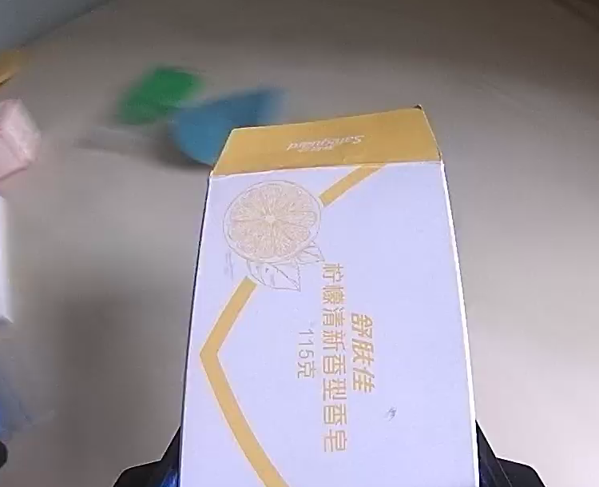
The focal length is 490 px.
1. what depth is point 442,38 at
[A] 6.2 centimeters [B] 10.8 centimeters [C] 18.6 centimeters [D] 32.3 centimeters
[D]
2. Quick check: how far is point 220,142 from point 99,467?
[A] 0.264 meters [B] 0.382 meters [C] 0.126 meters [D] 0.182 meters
[D]
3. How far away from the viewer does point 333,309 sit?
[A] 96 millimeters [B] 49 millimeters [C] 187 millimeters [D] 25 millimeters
[A]
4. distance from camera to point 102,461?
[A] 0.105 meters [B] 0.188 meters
[B]
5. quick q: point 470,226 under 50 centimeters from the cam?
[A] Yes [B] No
[A]
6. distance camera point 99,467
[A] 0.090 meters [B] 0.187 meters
[B]
